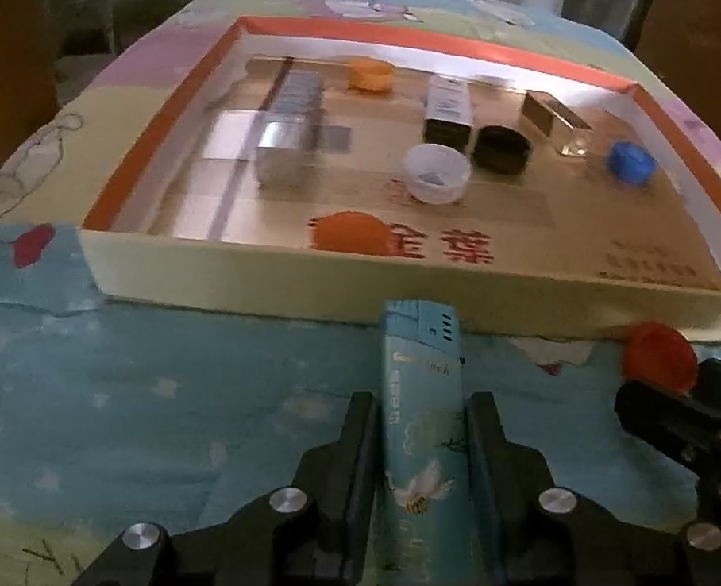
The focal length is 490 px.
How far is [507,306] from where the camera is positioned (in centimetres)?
15.8

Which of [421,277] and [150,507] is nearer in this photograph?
[150,507]

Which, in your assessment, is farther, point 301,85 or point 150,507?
point 301,85

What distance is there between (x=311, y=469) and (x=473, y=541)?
0.039 metres

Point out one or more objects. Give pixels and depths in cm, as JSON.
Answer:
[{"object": "teal lighter", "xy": [423, 441], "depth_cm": 11.0}, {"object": "tray", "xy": [431, 283], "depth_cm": 15.0}, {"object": "black-and-white lighter", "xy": [449, 112], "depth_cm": 24.6}]

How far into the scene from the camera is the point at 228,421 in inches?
5.45

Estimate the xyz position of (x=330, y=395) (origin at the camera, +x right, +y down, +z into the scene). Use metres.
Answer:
(-0.010, 0.032, 0.149)

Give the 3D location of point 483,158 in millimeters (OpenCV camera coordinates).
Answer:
(61, -68, 234)

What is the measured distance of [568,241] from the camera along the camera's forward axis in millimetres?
208

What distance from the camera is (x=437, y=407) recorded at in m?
0.117

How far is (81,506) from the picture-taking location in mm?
112

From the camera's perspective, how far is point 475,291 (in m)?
0.152

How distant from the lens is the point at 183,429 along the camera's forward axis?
134 mm

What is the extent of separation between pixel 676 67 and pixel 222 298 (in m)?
1.063

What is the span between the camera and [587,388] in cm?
15.6

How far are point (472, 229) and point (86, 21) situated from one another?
2.054m

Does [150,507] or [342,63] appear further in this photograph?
[342,63]

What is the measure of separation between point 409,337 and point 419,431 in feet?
0.093
